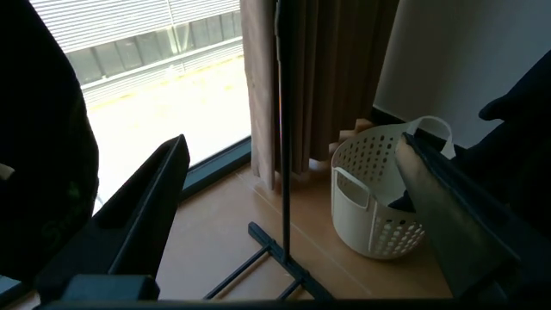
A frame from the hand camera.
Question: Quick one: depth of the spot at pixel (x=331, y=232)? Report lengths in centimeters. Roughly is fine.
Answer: 109 centimeters.

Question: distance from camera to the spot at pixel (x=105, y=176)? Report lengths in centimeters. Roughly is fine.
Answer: 106 centimeters.

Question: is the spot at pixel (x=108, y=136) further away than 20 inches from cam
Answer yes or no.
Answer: Yes.

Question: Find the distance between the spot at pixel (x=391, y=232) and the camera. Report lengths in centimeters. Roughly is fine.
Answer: 84 centimeters.

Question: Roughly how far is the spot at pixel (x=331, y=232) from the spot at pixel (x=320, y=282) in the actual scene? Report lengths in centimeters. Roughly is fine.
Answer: 21 centimeters.

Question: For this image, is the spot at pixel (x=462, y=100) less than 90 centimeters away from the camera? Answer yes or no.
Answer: No.

